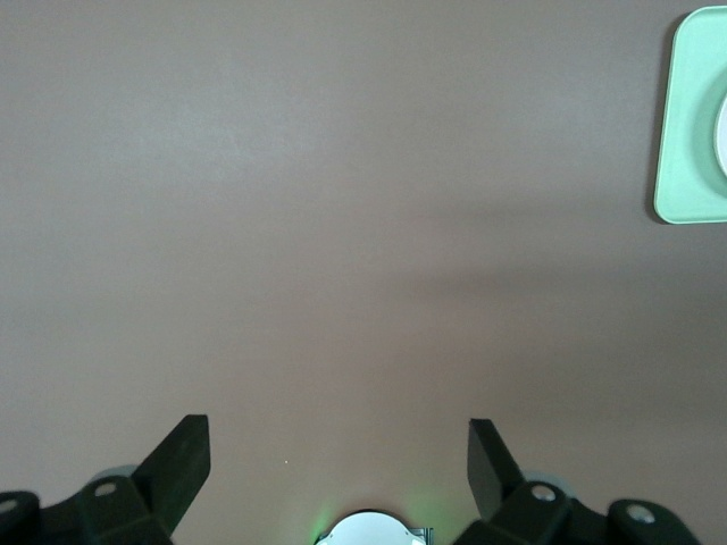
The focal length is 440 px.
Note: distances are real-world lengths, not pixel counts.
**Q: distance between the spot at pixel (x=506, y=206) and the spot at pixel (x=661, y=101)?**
0.237 m

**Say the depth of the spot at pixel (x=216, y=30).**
0.550 m

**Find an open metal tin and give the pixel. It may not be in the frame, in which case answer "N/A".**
N/A

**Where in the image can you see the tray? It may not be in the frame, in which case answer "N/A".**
(x=686, y=136)

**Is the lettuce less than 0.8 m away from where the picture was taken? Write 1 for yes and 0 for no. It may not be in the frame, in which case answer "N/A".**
N/A

